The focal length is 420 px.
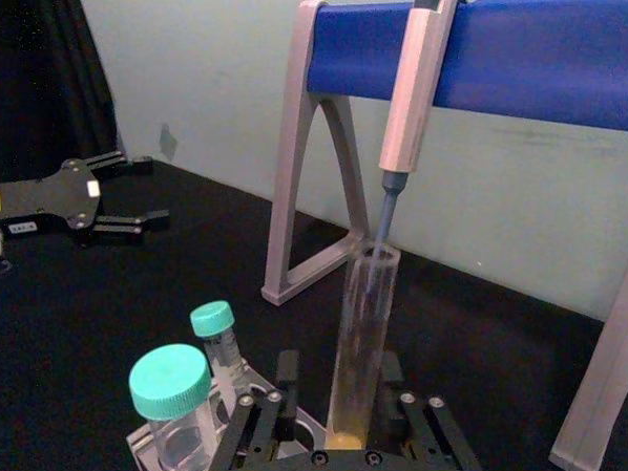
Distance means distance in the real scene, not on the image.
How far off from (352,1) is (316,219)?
27.7 cm

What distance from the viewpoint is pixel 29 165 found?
87.7 centimetres

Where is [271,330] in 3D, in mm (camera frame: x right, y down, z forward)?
(-40, 90, 392)

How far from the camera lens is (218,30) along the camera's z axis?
0.59 meters

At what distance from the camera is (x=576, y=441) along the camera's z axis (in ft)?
0.83

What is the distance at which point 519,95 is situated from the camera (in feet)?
0.81

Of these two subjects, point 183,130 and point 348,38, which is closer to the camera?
point 348,38

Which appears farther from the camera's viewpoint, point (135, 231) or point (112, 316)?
point (112, 316)

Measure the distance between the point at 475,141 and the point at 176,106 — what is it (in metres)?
0.54

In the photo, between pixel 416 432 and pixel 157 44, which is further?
pixel 157 44

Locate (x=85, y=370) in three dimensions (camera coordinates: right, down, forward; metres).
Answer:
(-0.196, 0.117, 0.355)

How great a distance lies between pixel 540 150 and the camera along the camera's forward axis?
366 mm

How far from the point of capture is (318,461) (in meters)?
0.10

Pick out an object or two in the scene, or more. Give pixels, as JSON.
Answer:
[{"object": "tube", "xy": [362, 341]}]

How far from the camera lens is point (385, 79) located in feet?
1.00

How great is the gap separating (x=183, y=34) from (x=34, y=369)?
0.52 metres

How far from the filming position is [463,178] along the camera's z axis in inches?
16.75

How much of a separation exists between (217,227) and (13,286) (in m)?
0.25
